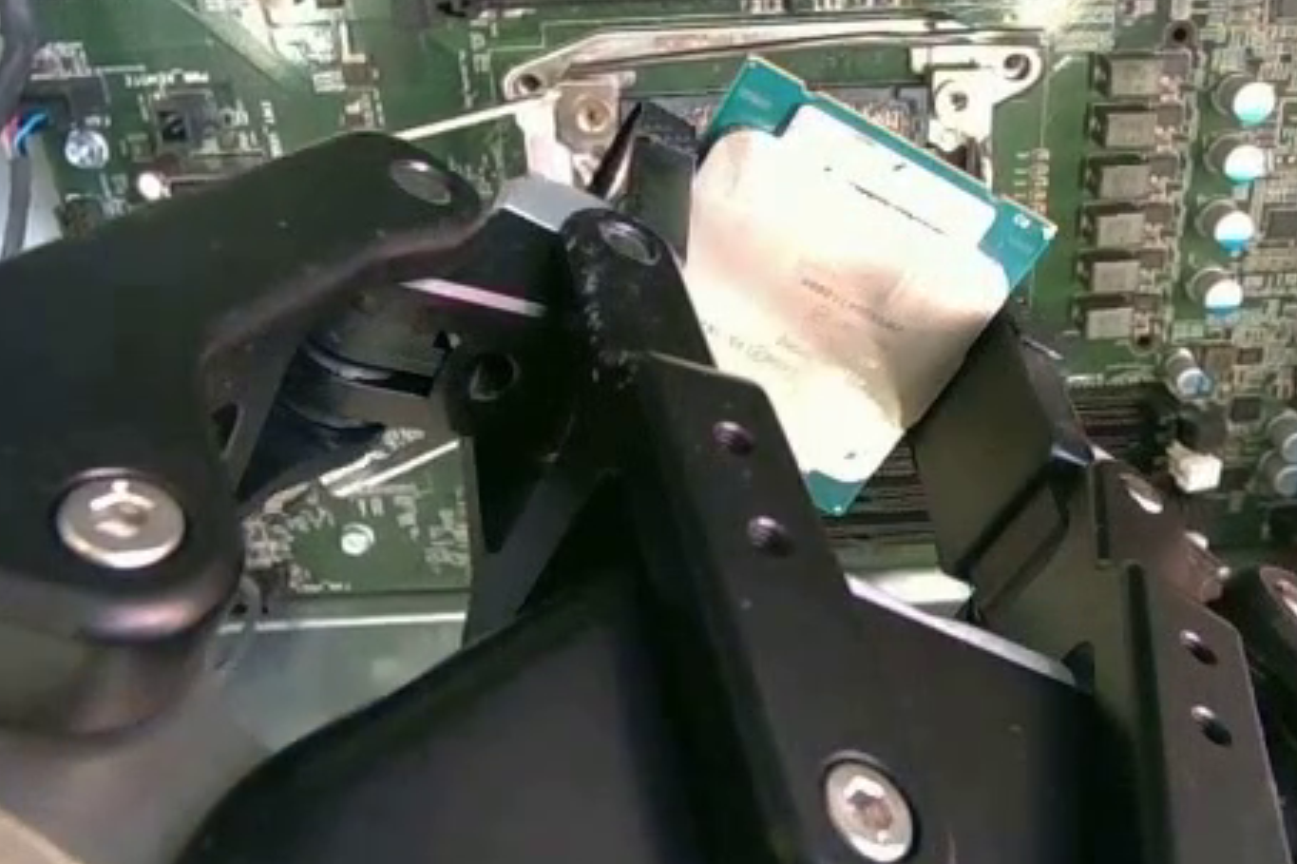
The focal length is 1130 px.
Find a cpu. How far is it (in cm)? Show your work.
Location: (850, 283)
Edge pixels: (692, 178), (950, 376)
Span in the image = sqrt((950 - 692)^2 + (376 - 178)^2) = 325 px
Actual span: about 4.4 cm
Depth = focal length * actual span / span in the image = 1130 * 4.4 / 325 = 15.3 cm
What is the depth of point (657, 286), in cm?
11.2
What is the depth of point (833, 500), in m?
0.164
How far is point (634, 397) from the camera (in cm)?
9.1
